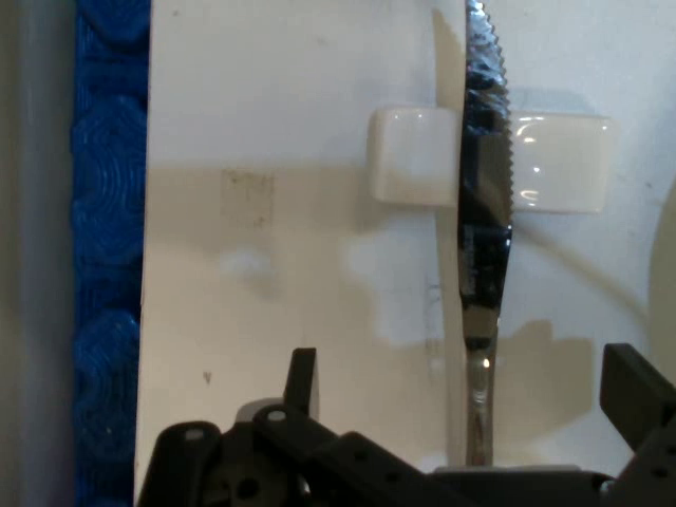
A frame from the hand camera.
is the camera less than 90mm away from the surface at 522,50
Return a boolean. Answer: false
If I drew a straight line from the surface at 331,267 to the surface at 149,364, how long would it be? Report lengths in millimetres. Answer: 80mm
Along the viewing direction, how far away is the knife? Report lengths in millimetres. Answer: 213mm
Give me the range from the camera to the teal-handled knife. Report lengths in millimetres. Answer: not in this picture
